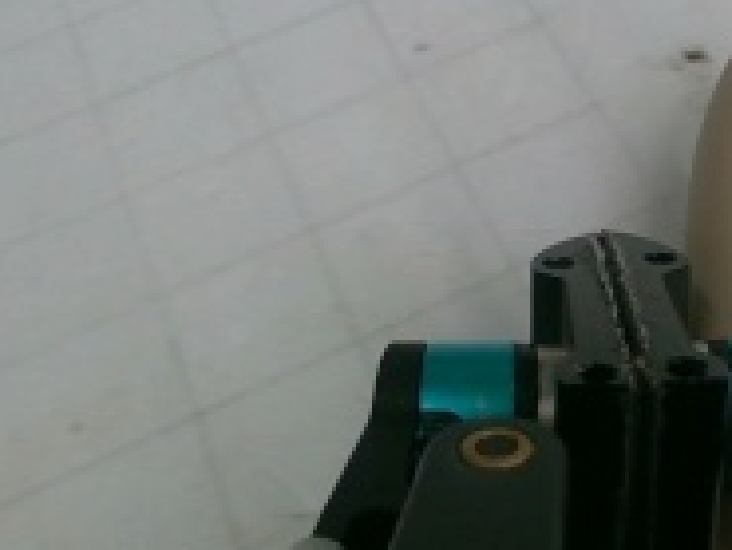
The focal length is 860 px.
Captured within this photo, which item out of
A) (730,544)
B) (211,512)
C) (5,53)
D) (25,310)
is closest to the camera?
(730,544)

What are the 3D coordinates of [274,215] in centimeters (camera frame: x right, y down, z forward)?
(-1.3, -0.9, 13.2)

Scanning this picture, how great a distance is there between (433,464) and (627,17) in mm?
97

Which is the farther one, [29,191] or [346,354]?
[29,191]

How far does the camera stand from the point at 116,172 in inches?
5.58

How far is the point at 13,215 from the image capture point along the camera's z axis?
0.142m

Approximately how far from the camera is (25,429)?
0.125 m

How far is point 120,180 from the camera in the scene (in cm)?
14.1

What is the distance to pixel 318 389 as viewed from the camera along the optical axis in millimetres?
117

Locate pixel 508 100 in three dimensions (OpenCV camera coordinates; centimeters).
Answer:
(2.2, -2.7, 13.2)

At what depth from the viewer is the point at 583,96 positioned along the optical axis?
0.129m

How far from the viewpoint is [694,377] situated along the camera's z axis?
0.220 ft

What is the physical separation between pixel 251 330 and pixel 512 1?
0.224ft

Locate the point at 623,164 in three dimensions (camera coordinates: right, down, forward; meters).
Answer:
(0.038, -0.016, 0.122)

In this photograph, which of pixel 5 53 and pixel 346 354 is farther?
pixel 5 53

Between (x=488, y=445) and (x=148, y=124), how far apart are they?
0.097 meters

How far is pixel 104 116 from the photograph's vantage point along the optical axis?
0.484 ft

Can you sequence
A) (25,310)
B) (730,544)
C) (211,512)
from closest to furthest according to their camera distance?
(730,544), (211,512), (25,310)

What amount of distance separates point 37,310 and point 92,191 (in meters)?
0.020

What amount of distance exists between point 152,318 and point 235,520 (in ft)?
0.107

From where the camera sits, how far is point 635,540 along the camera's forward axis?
72 millimetres

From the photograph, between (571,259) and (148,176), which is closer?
(571,259)

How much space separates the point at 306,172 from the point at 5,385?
51 millimetres
